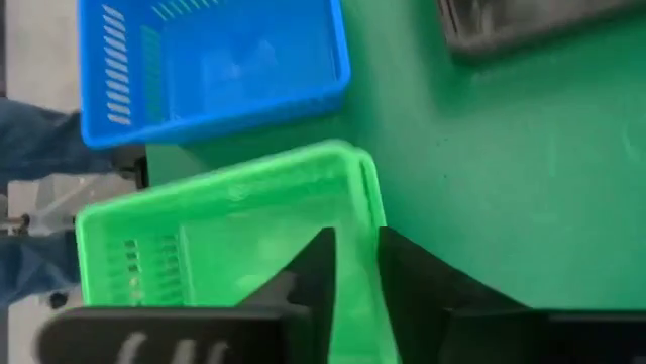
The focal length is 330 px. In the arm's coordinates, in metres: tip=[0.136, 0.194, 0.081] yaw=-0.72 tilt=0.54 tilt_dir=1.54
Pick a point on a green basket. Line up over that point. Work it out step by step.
Green basket: at (185, 244)
Going straight down, the gripper lands at: (359, 239)
Error right in the image ≈ -0.121 m
Error up in the image ≈ -0.013 m
Image right, in the arm's axes = (cos(yaw), sin(yaw)) = (cos(-0.72), sin(-0.72)) = (0.752, -0.659)
Image up, in the arm's axes = (-sin(yaw), cos(yaw)) = (0.659, 0.752)
Move = error right * image right + error up * image up = -0.121 * (0.752, -0.659) + (-0.013) * (0.659, 0.752) = (-0.100, 0.070) m
Goal = tip + move = (0.136, 0.194) + (-0.100, 0.070) = (0.036, 0.264) m
Length of the move = sqrt((-0.100)^2 + 0.070^2) = 0.122 m
Already lined up (within 0.02 m)? 0.122 >= 0.02, so no
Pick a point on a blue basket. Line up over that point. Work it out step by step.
Blue basket: at (203, 69)
Going straight down, the gripper lands at: (359, 239)
Error right in the image ≈ -0.135 m
Error up in the image ≈ 0.107 m
Image right, in the arm's axes = (cos(yaw), sin(yaw)) = (cos(-0.72), sin(-0.72)) = (0.752, -0.659)
Image up, in the arm's axes = (-sin(yaw), cos(yaw)) = (0.659, 0.752)
Move = error right * image right + error up * image up = -0.135 * (0.752, -0.659) + 0.107 * (0.659, 0.752) = (-0.031, 0.169) m
Goal = tip + move = (0.136, 0.194) + (-0.031, 0.169) = (0.105, 0.363) m
Length of the move = sqrt((-0.031)^2 + 0.169^2) = 0.172 m
Already lined up (within 0.02 m)? 0.172 >= 0.02, so no
